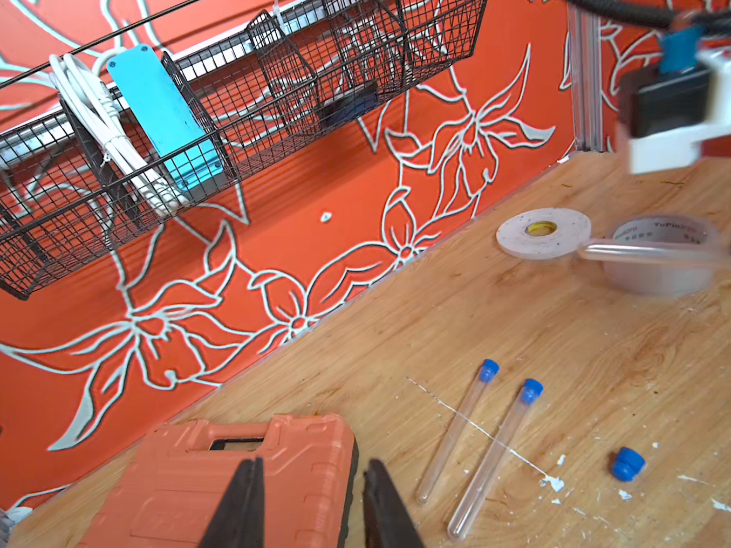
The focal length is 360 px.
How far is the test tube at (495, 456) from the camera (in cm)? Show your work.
Actual size ≈ 15.7 cm
Opposite edges: (453, 538), (536, 380)
Size in the image = √((536 − 453)² + (538 − 380)²) = 178 px
Distance = focal length × actual size / size in the image = 360 × 15.7 / 178 = 31.8 cm
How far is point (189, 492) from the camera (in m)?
0.355
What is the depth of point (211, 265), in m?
0.536
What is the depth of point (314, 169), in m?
0.555
